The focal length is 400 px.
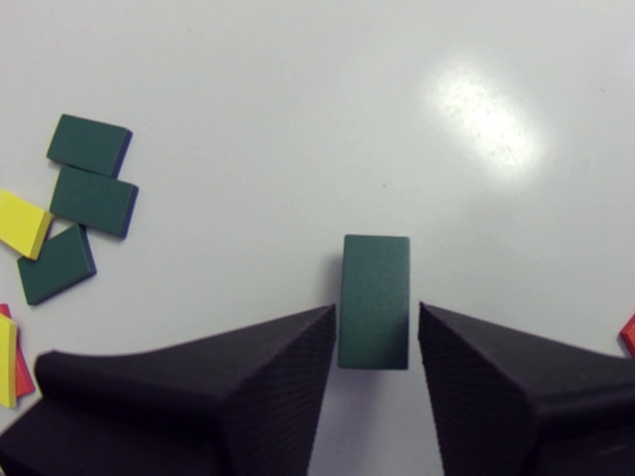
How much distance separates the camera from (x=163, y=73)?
152 mm

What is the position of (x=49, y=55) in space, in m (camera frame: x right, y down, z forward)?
(-0.147, -0.091, 0.159)

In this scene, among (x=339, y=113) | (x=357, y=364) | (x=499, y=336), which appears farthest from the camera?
(x=339, y=113)

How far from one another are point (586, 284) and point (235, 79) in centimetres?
16.7

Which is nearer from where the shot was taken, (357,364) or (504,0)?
(357,364)

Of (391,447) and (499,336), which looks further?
(391,447)

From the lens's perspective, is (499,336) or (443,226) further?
(443,226)

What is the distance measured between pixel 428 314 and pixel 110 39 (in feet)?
0.602

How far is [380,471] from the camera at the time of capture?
5.21 inches

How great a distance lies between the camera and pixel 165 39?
154 millimetres

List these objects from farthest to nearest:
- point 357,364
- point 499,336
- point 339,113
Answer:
point 339,113 → point 357,364 → point 499,336

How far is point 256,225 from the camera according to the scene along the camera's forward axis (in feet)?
0.471

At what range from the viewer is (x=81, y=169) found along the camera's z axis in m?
0.145

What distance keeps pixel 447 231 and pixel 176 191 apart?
4.09 inches

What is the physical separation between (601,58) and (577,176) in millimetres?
71

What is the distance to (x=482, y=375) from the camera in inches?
2.60

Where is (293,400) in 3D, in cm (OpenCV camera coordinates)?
(-0.6, 3.6, 8.4)

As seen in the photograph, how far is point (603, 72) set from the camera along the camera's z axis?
14.3 centimetres

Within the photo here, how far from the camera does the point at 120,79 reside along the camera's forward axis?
0.503 feet

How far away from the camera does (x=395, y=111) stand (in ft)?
0.477

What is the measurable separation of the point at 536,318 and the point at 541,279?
1.6 centimetres

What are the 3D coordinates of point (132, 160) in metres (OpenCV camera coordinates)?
(-0.077, -0.030, 0.149)

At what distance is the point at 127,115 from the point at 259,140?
0.206 ft
